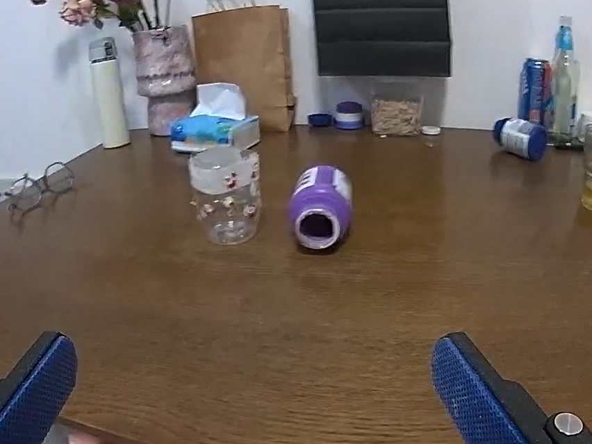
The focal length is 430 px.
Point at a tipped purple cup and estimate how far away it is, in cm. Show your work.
Position in the image: (321, 206)
Edges: (288, 209), (352, 209)
Size in pixels = 352 − 288 = 64 px
Physical size ≈ 6.4 cm
Distance = focal length × physical size / size in pixels = 430 × 6.4 / 64 = 43.0 cm
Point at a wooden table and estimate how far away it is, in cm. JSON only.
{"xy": [262, 335], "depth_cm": 31.9}
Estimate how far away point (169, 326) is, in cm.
33.5
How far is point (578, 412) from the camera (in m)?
0.20
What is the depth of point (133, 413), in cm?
25.2
